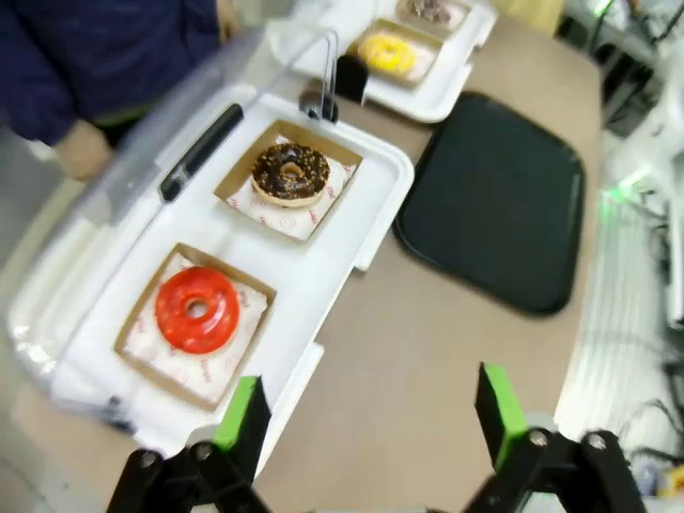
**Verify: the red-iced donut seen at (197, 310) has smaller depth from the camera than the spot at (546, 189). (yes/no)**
Yes

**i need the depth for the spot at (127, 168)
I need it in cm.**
26.1 centimetres

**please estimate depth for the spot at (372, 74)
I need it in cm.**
56.4 centimetres

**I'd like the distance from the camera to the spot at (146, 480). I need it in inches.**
3.2 inches

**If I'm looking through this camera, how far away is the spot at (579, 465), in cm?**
8.6 centimetres

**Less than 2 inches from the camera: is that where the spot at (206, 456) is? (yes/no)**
No

